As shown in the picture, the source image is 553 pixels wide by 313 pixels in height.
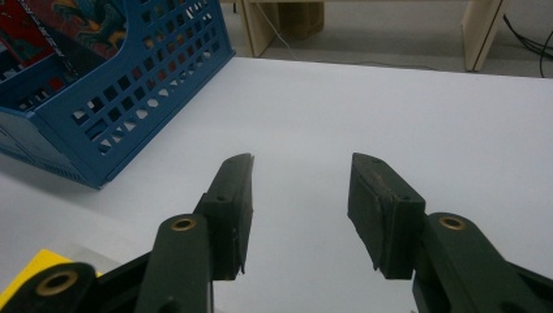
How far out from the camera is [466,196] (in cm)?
21.4

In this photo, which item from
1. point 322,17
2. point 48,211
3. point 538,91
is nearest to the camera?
point 48,211

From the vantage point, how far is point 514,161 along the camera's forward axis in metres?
0.229

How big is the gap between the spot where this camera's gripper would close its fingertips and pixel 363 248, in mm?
114

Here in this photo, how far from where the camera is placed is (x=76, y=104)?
9.05 inches

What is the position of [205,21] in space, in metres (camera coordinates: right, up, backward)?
(-0.089, 0.170, -0.354)

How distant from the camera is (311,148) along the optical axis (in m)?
0.269

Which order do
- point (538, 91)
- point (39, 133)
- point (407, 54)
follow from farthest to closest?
point (407, 54) > point (538, 91) > point (39, 133)

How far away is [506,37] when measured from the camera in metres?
1.548

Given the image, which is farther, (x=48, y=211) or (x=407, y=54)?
(x=407, y=54)

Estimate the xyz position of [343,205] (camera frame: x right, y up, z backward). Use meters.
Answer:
(0.053, -0.038, -0.222)

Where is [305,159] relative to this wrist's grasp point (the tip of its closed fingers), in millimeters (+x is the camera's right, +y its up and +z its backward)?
(18, 4, -147)

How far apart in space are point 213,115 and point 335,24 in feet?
6.312

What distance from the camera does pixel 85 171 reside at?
0.251m

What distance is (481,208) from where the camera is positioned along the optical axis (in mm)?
205

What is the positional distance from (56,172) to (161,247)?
0.297m

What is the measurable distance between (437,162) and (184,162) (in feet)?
0.752

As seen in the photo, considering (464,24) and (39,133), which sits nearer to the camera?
(39,133)

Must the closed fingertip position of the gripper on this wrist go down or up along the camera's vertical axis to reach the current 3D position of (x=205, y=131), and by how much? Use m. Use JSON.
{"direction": "up", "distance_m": 0.035}

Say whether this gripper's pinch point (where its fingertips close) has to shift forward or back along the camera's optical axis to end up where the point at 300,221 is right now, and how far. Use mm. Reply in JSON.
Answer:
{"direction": "forward", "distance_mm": 105}

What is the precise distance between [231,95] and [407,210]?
0.992 feet

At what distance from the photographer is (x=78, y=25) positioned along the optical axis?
11.00 inches

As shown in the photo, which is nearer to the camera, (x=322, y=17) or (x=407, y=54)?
(x=407, y=54)

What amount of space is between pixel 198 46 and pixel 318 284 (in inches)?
12.03

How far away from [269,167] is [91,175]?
0.532 ft

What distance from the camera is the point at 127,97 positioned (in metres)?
0.282

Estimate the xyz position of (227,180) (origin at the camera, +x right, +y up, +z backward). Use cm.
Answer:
(-1.4, -0.7, -8.4)
